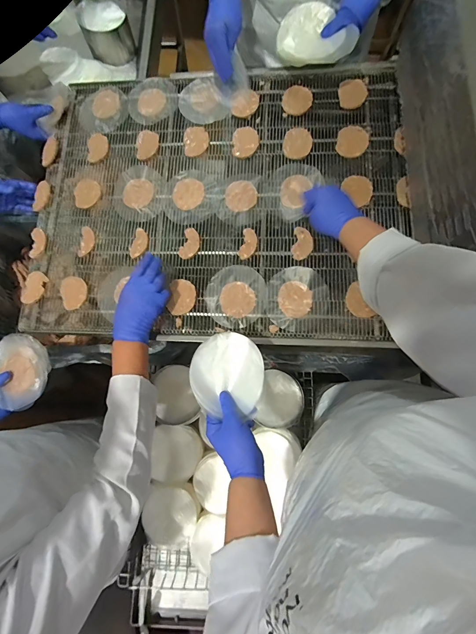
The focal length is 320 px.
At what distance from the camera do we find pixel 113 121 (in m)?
0.733

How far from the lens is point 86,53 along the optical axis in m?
1.115

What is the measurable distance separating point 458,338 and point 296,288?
1.039 feet

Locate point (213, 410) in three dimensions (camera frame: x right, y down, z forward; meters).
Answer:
(-0.039, 0.146, 0.498)

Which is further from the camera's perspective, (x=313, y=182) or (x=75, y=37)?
(x=75, y=37)

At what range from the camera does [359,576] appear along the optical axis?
15.1 cm

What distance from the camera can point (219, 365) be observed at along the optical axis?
0.518m

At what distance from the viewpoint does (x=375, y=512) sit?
0.183 metres

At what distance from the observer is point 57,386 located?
5.347ft

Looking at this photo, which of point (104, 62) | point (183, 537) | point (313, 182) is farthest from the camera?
point (104, 62)

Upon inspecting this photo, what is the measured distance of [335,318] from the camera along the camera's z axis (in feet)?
1.990

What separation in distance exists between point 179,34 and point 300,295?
2019 millimetres

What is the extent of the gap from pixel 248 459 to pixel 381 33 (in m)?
2.446

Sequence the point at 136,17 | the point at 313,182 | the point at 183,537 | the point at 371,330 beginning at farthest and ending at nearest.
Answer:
1. the point at 136,17
2. the point at 183,537
3. the point at 313,182
4. the point at 371,330

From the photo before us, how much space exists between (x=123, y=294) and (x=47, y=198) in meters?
0.347

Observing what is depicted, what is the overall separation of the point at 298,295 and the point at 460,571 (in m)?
0.504

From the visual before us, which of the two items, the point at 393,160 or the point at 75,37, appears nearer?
the point at 393,160

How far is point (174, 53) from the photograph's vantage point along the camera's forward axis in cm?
182.3

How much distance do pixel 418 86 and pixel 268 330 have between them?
0.506 meters

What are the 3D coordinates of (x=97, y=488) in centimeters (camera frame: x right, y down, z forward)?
(-20.0, 24.4, 45.5)

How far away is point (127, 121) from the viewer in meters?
0.731

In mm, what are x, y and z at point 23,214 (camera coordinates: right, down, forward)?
(-558, -266, 831)

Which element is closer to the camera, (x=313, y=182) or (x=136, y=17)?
(x=313, y=182)
